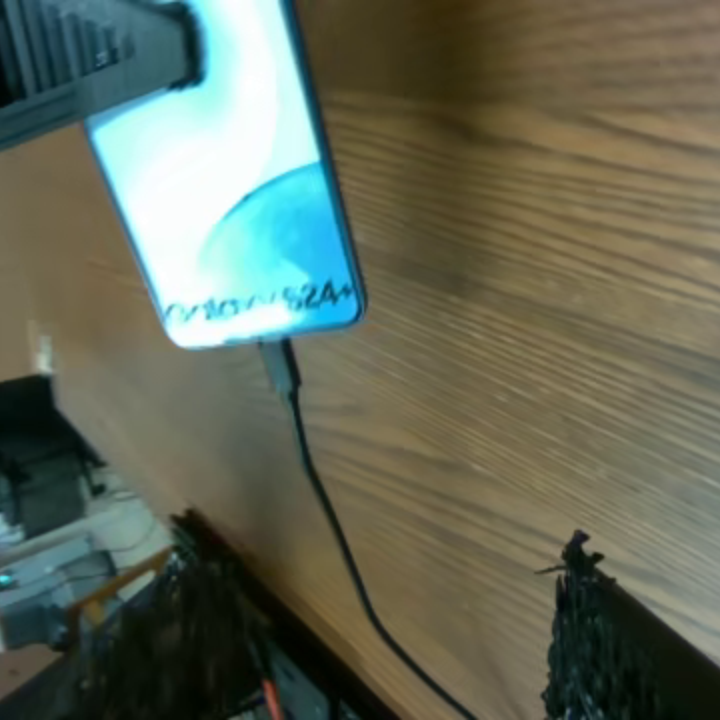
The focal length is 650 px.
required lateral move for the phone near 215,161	left
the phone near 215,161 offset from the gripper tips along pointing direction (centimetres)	12.6
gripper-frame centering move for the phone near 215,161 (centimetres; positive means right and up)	(-5.5, 4.4)
